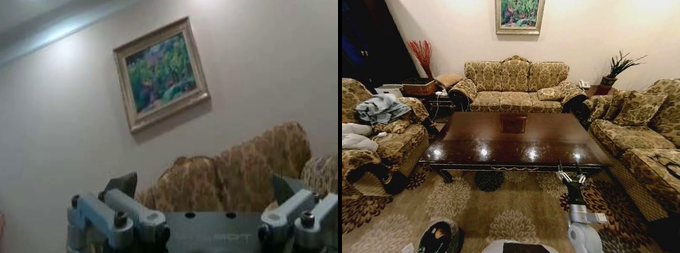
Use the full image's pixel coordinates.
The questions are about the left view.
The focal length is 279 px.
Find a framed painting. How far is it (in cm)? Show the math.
Position in the image: (161, 73)
Edge pixels: (121, 92), (199, 57)
Size in pixels = √((199 - 121)² + (92 - 57)²) = 85 px
True size ≈ 81.9 cm
Distance = focal length · true size / size in pixels = 279 · 81.9 / 85 = 268.8 cm
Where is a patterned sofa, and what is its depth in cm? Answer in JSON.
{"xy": [234, 171], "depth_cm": 225.7}
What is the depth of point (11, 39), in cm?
288.3
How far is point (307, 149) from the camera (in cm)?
225.6
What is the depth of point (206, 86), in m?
2.731
